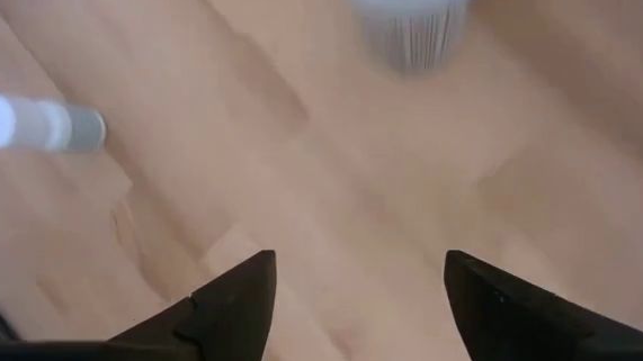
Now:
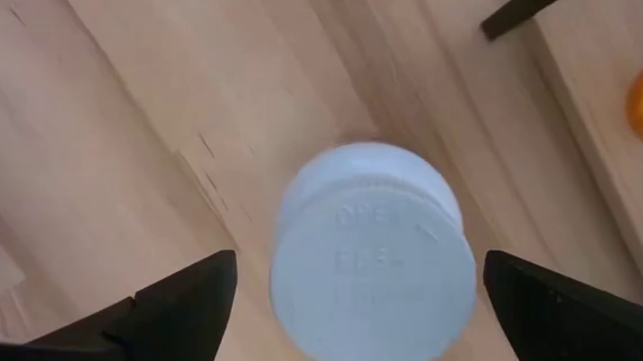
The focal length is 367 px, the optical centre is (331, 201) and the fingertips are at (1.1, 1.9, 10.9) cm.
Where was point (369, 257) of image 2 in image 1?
out of view
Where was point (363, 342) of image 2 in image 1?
out of view
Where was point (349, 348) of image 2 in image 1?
out of view
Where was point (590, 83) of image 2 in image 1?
out of view
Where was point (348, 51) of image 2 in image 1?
out of view
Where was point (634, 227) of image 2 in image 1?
out of view
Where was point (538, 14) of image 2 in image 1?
out of view
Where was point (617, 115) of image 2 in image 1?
out of view
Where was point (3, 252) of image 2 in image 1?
[115, 164]
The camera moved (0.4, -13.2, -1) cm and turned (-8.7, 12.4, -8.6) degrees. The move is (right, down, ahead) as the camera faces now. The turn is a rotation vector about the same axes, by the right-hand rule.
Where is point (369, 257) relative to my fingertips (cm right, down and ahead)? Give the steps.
Same point in image 1: out of view, so can't triangulate
Estimated depth ≈ 8.5 cm
Right of the camera = (x - centre x) × depth / focal length = (369 - 331) × 8.5 / 367 = 0.9 cm
Down from the camera = (y - centre y) × depth / focal length = (257 - 201) × 8.5 / 367 = 1.3 cm
Offset = (right, down, depth) - fingertips = (0.9, 1.3, 8.5) - (1.1, 1.9, 10.9) = (-0.2, -0.6, -2.4) cm
Is that point where the fingertips would close? maybe
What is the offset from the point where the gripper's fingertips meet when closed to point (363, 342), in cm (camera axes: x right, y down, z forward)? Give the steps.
Same point in image 1: out of view, so can't triangulate
Estimated depth ≈ 9.0 cm
Right of the camera = (x - centre x) × depth / focal length = (363 - 331) × 9.0 / 367 = 0.8 cm
Down from the camera = (y - centre y) × depth / focal length = (342 - 201) × 9.0 / 367 = 3.5 cm
Offset = (right, down, depth) - fingertips = (0.8, 3.5, 9.0) - (1.1, 1.9, 10.9) = (-0.3, 1.6, -1.9) cm
Is that point where the fingertips would close? yes
